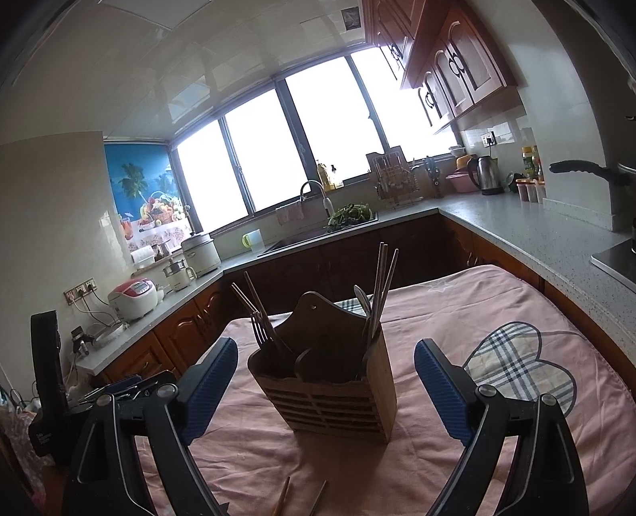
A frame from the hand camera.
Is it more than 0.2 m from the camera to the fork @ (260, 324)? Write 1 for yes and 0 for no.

1

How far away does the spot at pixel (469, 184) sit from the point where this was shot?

1.34 m

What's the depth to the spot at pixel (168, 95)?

1.38 m

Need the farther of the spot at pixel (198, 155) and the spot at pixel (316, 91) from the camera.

The spot at pixel (198, 155)

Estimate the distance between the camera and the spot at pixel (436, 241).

1.25 m

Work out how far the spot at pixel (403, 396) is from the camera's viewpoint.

0.29 m

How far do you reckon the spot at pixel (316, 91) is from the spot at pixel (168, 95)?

1.27 m

